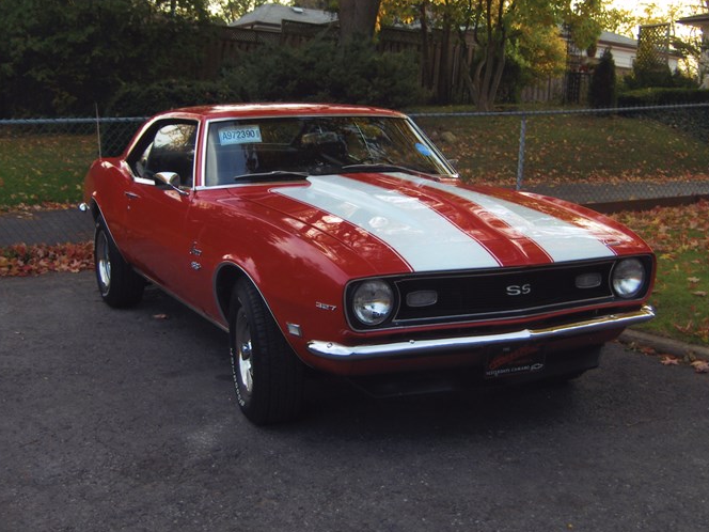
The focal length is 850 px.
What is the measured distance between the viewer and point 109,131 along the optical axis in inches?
450

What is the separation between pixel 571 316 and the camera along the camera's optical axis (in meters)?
4.14

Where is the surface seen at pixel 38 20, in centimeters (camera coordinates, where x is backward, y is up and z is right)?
(-1695, 488, -628)

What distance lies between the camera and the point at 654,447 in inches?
160

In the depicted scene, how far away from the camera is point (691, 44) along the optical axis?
23.5m

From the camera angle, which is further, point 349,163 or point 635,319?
point 349,163

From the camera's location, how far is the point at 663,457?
3.93 metres

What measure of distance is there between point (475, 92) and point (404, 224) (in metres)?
17.6

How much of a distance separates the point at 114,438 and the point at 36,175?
878 centimetres

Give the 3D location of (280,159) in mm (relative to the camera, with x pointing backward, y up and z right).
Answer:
(-5217, 650, -454)

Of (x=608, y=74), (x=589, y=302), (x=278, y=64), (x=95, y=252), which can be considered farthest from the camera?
(x=608, y=74)

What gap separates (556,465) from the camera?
3.85 metres

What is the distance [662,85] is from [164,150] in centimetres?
2150

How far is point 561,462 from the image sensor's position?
388 cm

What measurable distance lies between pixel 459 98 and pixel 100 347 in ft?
64.1

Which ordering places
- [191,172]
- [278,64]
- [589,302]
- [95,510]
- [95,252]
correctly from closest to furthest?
[95,510], [589,302], [191,172], [95,252], [278,64]

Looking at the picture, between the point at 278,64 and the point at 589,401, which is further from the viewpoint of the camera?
the point at 278,64

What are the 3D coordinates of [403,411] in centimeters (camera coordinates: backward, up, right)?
(-450, -77, 26)

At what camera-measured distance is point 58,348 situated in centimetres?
568

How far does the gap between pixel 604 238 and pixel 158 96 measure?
8.61 metres

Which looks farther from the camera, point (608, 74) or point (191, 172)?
point (608, 74)

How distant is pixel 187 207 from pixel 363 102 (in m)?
8.98

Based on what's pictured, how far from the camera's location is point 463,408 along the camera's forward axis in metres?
4.54
